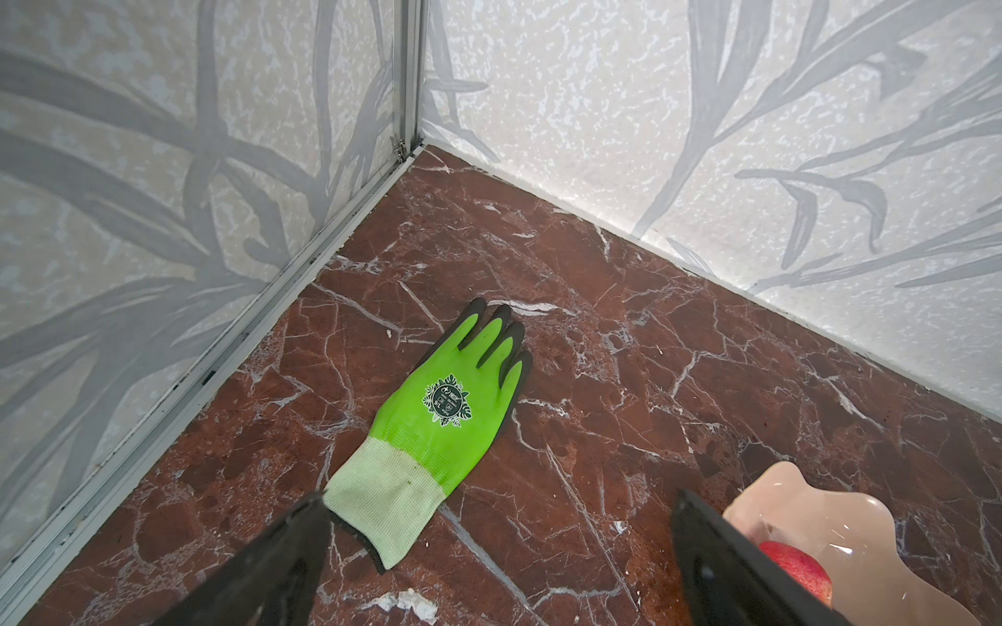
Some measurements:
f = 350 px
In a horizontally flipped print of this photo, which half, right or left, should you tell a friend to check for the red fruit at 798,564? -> Left
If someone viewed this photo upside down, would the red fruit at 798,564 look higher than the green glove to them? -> Yes
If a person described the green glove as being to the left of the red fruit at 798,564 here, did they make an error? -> No
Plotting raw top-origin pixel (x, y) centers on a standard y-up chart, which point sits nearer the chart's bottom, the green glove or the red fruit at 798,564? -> The green glove
